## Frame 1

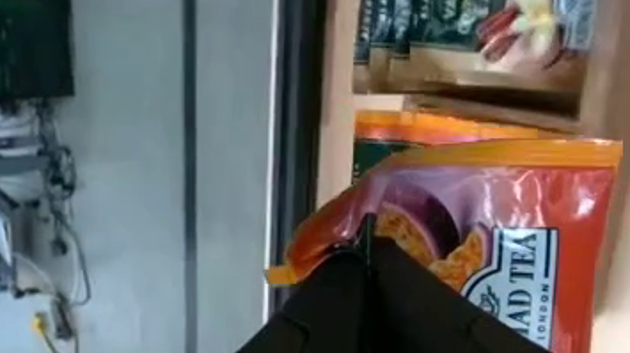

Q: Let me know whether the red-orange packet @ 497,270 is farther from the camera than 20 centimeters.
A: no
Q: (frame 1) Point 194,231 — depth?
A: 196 centimeters
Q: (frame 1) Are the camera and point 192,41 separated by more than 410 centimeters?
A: no
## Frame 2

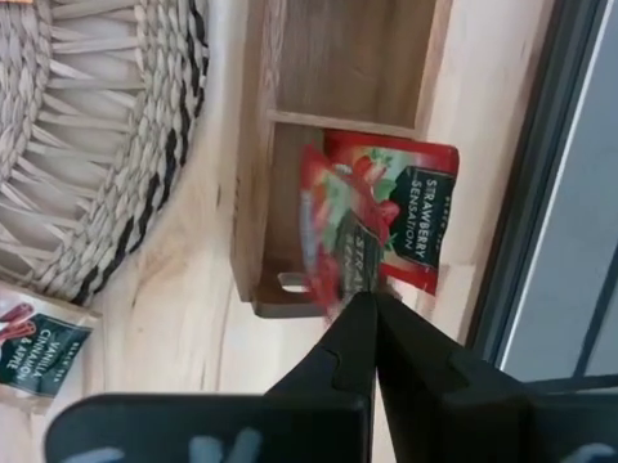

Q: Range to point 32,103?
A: 18 centimeters
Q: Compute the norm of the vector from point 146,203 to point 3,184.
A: 6 centimeters
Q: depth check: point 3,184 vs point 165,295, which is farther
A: point 165,295
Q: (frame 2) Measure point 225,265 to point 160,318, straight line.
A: 4 centimeters
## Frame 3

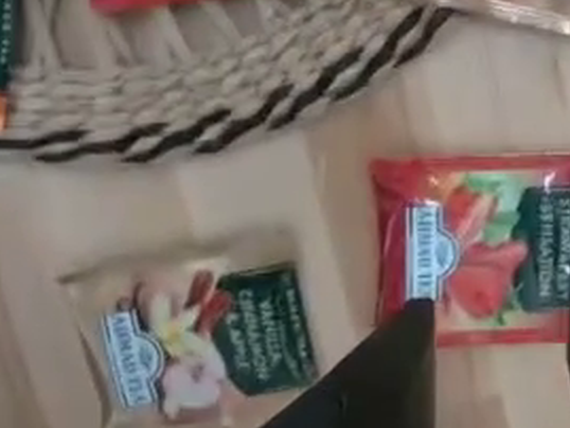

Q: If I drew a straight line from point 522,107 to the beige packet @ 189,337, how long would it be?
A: 13 centimeters
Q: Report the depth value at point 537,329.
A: 21 centimeters
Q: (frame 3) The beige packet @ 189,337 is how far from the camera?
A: 23 centimeters
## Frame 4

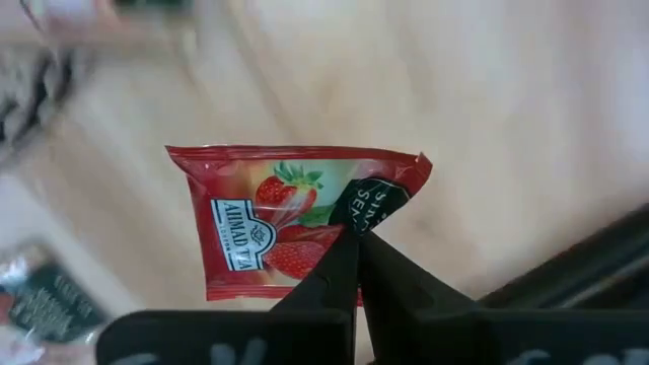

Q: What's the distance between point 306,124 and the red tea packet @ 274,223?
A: 7 centimeters
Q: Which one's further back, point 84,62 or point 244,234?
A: point 84,62
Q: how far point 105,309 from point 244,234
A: 11 centimeters
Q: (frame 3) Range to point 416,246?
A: 22 centimeters
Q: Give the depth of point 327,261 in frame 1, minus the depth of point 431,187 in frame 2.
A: -7 centimeters
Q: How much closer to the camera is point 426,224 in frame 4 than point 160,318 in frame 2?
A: 4 centimeters
